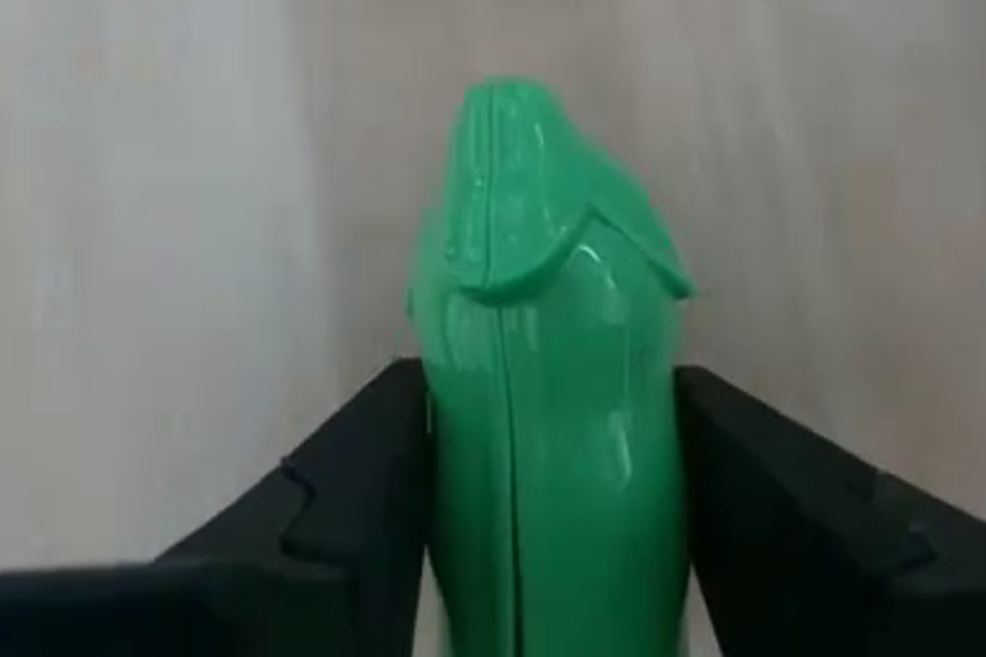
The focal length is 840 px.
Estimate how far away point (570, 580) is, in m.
0.08
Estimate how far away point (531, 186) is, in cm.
8.7
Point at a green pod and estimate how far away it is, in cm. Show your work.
Location: (549, 282)
Opposite edges: (436, 401), (671, 400)
Size in the image = √((671 - 436)² + (401 - 400)²) = 235 px
Real size ≈ 2.5 cm
Depth = focal length · real size / size in the image = 840 · 2.5 / 235 = 8.9 cm
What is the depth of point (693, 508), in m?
0.10
